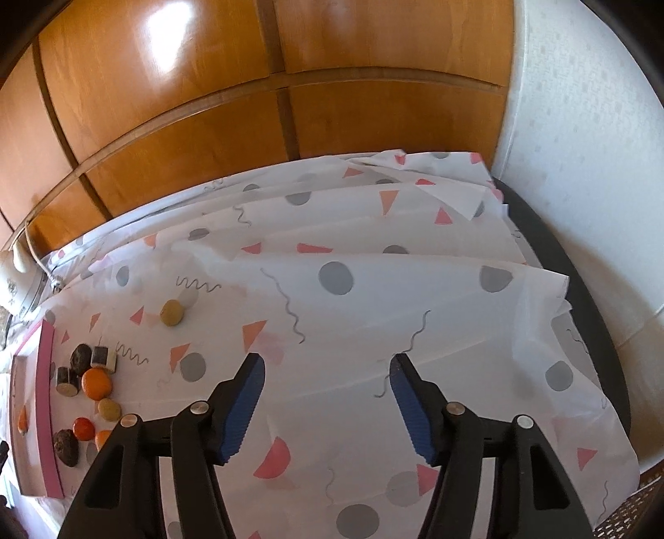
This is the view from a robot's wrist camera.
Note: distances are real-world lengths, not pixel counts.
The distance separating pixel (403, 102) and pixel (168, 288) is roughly forty-one centimetres.
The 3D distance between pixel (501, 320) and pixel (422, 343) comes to seven centimetres.
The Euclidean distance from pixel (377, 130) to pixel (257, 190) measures twenty centimetres.
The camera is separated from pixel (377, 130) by thirty-three centimetres.
